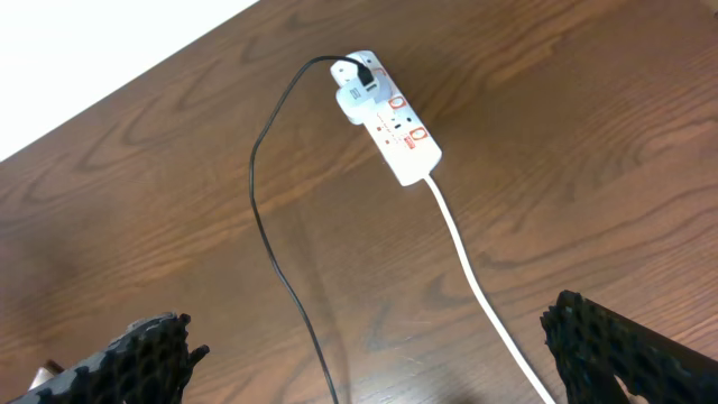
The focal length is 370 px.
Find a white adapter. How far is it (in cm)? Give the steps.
Pixel: (375, 106)
Endpoints: (367, 129), (406, 101)
Apparent size = sqrt((406 - 367)^2 + (129 - 101)^2) = 48 px
Real size: about 6.5 cm
Depth = focal length * real size / apparent size = 370 * 6.5 / 48 = 50.1 cm
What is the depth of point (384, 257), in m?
0.465
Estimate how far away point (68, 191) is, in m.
0.600
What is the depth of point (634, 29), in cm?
46.8
